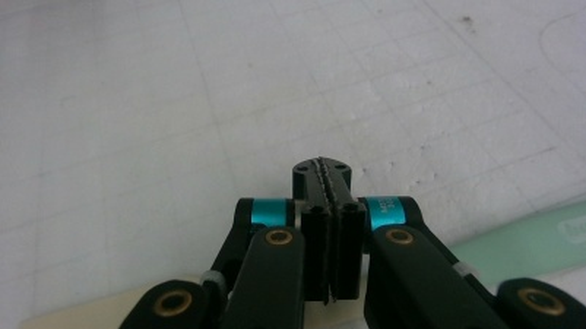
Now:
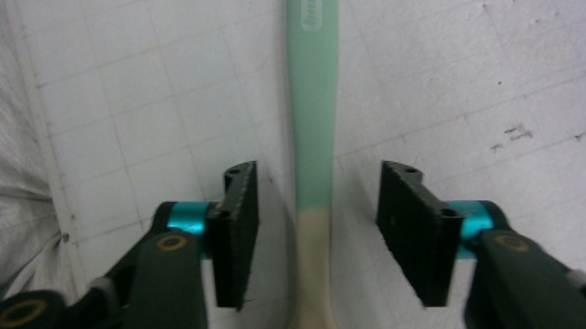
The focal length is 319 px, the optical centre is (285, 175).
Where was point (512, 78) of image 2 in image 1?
hidden
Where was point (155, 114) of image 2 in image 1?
[8, 293]
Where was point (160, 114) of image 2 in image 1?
[13, 293]
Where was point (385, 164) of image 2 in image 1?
on the gripper
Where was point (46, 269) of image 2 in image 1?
out of view
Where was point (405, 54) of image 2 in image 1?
hidden
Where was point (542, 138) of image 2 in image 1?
hidden
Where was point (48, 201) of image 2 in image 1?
out of view
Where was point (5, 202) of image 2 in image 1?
out of view
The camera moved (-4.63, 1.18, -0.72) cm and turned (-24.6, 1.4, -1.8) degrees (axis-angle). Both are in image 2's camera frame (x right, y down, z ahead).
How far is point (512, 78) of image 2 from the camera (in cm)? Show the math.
Same point in image 1: hidden, so can't triangulate
Depth by eye ≈ 11.5 cm
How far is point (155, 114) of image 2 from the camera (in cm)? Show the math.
Same point in image 1: (8, 293)
Lens distortion: small
Without the rotation = (8, 293) rotated by (24.6, -1.4, 1.8) degrees = (9, 143)
Shift in x = 9 - 155 = -146 px
Pixels from centre = 9 - 285 = -276 px
Depth = (focal length × move right - pixels from centre × move ahead) / shift = (319 × (-4.63) - (-276) × (-0.72)) / (-146) = (-1476.97 - 198.72) / (-146) = -1675.69 / (-146) = 11.5 cm
